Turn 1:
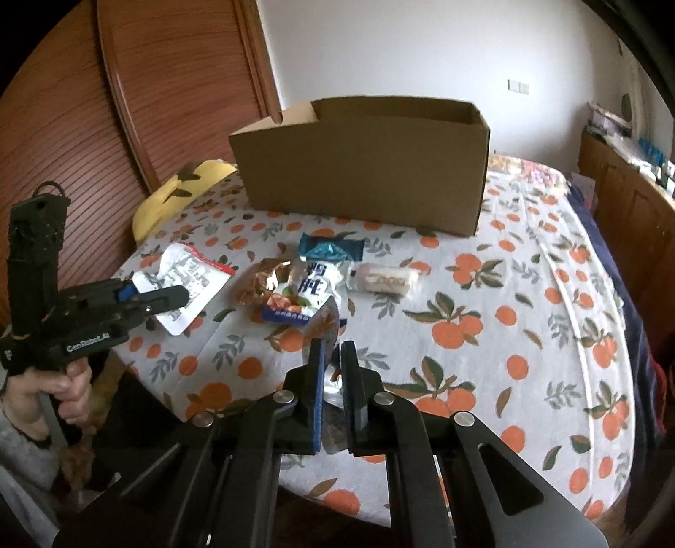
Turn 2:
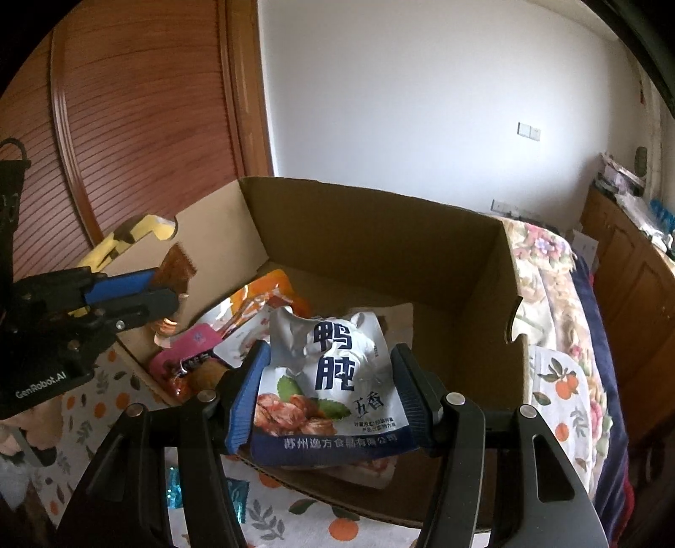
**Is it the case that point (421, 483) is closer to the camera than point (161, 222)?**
Yes

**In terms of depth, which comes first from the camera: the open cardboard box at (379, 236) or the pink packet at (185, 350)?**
Going with the pink packet.

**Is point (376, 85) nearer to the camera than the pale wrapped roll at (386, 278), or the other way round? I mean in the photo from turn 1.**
Pretty sure it's the pale wrapped roll at (386, 278).

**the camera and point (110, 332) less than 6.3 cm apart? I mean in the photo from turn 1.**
No

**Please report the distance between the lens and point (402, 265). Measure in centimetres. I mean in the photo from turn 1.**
23.9 cm from the camera.

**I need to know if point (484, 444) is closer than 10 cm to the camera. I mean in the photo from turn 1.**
Yes

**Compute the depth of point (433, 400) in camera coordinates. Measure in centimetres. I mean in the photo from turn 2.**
7.3 cm from the camera.

